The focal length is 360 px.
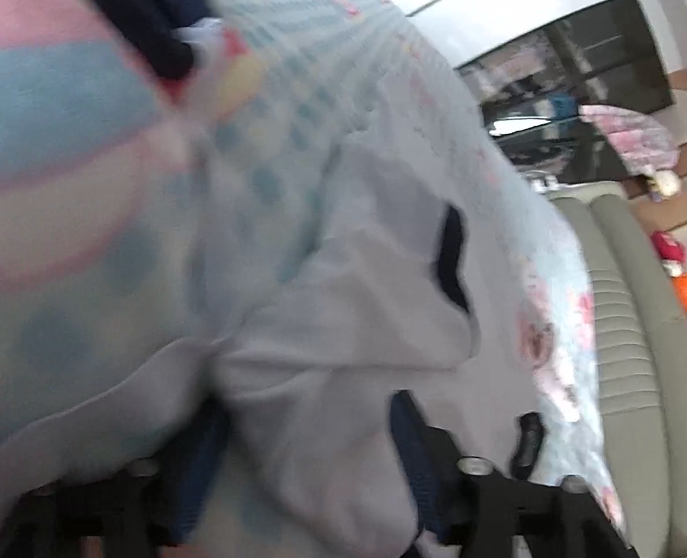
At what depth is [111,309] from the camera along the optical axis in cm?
6.4

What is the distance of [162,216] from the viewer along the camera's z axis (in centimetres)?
7.9

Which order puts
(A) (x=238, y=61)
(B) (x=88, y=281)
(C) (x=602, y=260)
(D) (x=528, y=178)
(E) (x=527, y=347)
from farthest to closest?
(D) (x=528, y=178)
(C) (x=602, y=260)
(E) (x=527, y=347)
(A) (x=238, y=61)
(B) (x=88, y=281)

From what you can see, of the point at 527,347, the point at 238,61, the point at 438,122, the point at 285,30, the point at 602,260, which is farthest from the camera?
the point at 602,260

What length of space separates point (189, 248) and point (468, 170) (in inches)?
24.35

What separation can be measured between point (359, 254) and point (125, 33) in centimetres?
12.1

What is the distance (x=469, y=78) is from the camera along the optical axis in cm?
169.7

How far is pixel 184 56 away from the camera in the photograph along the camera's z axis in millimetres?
94

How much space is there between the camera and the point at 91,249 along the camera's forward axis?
0.058 m

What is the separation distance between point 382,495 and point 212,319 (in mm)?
85

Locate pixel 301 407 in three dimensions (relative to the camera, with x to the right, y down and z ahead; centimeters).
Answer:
(-1.2, 3.8, 10.2)

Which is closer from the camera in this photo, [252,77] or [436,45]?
[252,77]

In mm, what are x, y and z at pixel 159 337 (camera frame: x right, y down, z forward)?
(-44, 13, 76)

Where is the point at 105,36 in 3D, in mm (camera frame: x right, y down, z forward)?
(-59, -66, 62)

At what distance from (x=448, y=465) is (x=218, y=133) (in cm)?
13.2

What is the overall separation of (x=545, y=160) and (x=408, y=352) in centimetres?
238.2

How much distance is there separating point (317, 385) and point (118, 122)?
0.306 ft

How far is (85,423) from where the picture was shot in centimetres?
5.6

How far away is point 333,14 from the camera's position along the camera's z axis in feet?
1.257

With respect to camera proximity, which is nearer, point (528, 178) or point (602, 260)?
point (602, 260)

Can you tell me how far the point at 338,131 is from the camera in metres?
0.212

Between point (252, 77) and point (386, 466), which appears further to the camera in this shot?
point (252, 77)

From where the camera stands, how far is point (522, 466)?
24.2 centimetres
